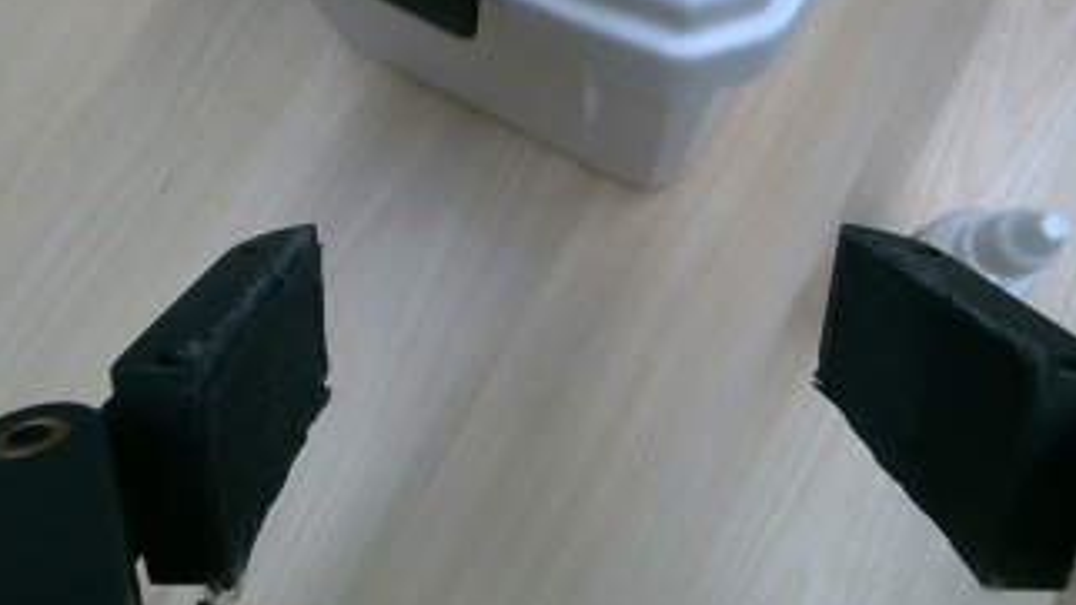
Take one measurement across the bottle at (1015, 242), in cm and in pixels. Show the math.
Physical size ≈ 2.9 cm
Edge pixels: (959, 210), (1052, 263)
Size in pixels = √((1052 − 959)² + (263 − 210)²) = 107 px
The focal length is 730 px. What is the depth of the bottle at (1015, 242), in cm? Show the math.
Distance from the camera = focal length × physical size / size in pixels = 730 × 2.9 / 107 = 19.8 cm
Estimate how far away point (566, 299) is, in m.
0.266
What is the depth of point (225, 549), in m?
0.069
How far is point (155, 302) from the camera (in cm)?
28.5
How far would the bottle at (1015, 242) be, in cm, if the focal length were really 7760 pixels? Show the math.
Distance from the camera = focal length × physical size / size in pixels = 7760 × 2.9 / 107 = 210.3 cm
